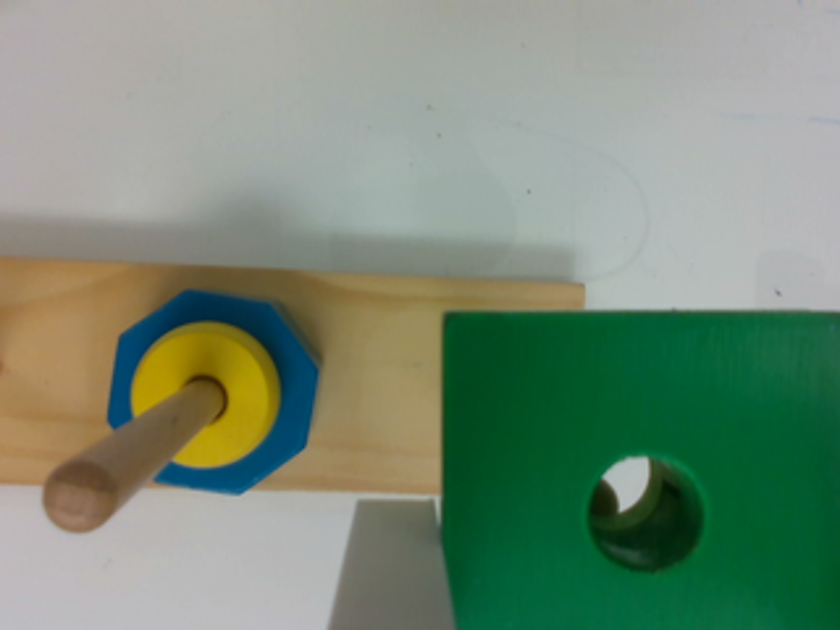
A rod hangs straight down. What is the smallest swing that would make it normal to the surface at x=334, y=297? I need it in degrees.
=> 1
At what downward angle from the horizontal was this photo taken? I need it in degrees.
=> 86
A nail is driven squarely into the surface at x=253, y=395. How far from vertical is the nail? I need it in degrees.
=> 8
